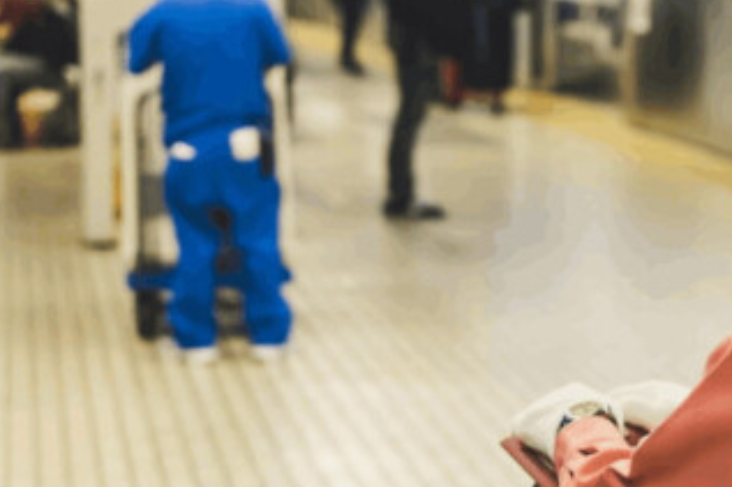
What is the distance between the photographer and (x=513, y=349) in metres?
8.28

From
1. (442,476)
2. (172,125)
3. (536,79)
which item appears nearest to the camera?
(442,476)

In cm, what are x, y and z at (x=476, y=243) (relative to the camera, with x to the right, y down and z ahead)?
(55, 0, 1091)

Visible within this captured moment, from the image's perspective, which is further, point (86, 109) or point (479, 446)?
point (86, 109)

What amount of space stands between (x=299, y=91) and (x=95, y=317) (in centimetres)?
1132

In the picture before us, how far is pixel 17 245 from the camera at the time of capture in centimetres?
1112

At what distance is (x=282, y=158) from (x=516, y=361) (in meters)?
1.53

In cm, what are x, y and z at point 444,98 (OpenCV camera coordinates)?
(66, -122, 1844)

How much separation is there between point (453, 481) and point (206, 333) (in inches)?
78.4

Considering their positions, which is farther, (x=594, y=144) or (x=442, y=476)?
(x=594, y=144)

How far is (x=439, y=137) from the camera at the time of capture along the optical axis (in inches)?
633

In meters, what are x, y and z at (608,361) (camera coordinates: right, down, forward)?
(0.88, 0.43, 7.99)

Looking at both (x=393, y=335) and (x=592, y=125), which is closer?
(x=393, y=335)

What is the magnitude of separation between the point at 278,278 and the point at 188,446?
4.58 feet

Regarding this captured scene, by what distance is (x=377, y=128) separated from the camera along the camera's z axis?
16836mm

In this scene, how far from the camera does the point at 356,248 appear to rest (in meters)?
10.9

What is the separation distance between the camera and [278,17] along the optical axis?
28.5 feet

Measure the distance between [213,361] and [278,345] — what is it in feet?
0.82

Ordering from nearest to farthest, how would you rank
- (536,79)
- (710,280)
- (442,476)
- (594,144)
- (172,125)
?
1. (442,476)
2. (172,125)
3. (710,280)
4. (594,144)
5. (536,79)

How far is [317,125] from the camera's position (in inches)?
670

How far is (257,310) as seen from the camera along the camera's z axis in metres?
8.22

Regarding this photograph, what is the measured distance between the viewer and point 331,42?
2763cm

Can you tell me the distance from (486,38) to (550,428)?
1635cm
